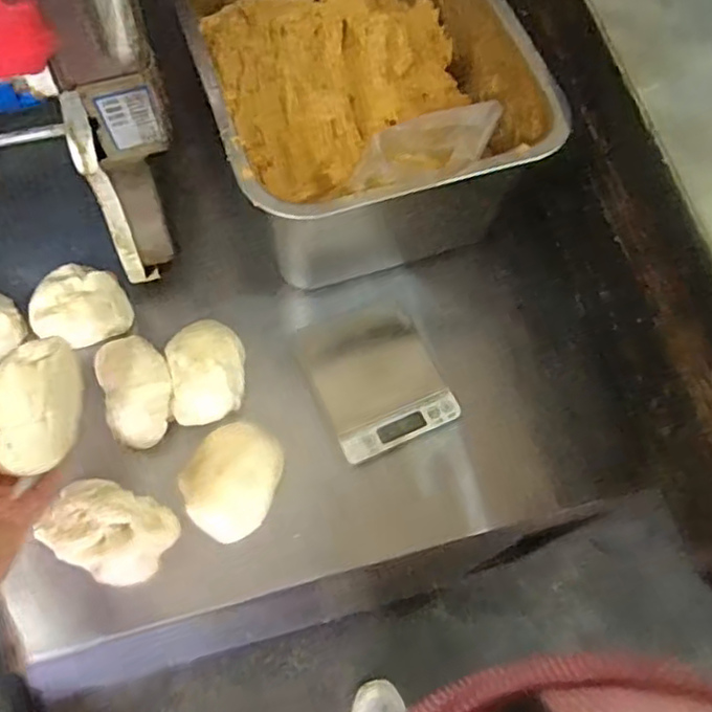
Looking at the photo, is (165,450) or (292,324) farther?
(292,324)

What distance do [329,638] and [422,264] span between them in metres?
0.874

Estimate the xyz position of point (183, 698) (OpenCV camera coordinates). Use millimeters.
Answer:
(-298, 593, 1184)

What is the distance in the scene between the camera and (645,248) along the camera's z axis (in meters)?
0.501

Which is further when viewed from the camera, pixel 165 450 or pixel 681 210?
pixel 165 450

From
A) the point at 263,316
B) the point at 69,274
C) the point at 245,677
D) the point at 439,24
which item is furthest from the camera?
the point at 245,677

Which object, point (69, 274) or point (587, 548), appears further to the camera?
point (587, 548)

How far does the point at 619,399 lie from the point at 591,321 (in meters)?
0.071

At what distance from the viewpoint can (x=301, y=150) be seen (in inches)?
24.52

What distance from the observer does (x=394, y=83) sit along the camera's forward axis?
0.645 meters

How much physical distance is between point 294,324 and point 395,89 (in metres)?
0.241

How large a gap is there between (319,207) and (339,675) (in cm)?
102.2

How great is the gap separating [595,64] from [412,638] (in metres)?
1.043

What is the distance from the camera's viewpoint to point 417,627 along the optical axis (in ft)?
4.115

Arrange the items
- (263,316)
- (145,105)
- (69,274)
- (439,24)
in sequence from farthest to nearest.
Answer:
1. (263,316)
2. (439,24)
3. (69,274)
4. (145,105)

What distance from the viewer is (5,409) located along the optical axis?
0.429 metres

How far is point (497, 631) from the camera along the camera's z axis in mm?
1254

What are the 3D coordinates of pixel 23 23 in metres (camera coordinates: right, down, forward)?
(-0.155, -0.155, 0.319)

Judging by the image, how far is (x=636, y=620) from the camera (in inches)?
50.81

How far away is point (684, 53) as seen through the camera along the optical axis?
537 mm

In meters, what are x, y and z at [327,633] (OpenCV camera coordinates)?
(-0.053, 0.510, 1.256)

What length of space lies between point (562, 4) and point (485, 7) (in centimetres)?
6.6

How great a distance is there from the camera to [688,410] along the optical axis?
49.0 cm
